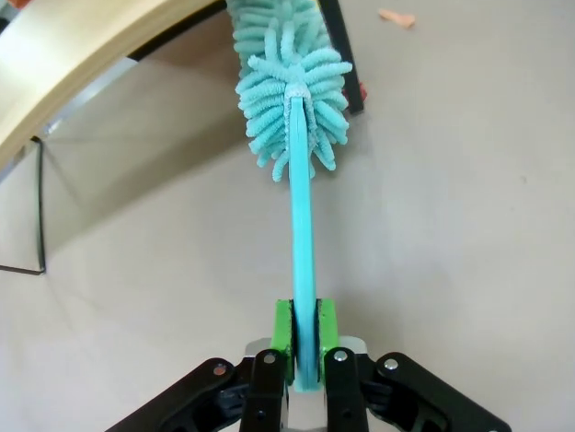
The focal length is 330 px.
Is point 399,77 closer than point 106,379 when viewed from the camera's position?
Yes

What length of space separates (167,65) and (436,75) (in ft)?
0.920

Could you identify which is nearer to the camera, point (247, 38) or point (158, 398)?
point (158, 398)

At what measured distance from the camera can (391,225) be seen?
0.232 metres

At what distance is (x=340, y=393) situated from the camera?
3.37 inches

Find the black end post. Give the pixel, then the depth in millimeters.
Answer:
(341, 49), 166 millimeters

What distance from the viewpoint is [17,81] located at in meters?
0.162

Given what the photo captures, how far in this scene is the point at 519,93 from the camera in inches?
8.61

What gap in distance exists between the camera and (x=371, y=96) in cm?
25.6

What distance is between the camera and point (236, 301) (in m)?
0.253

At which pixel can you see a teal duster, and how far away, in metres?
(302, 242), 0.150 metres

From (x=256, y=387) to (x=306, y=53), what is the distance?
0.519ft

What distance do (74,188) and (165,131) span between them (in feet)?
0.473

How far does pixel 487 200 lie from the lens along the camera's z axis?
0.214 meters

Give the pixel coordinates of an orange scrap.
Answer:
(396, 17)

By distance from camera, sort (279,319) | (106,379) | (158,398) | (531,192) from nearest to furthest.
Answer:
1. (158,398)
2. (279,319)
3. (531,192)
4. (106,379)

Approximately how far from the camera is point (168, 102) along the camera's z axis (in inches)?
12.59

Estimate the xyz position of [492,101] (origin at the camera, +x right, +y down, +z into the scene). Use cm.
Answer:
(16.7, -9.4, 22.5)

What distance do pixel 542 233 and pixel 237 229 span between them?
0.239m

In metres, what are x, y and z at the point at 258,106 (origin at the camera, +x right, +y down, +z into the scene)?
(-0.015, -0.058, 0.169)
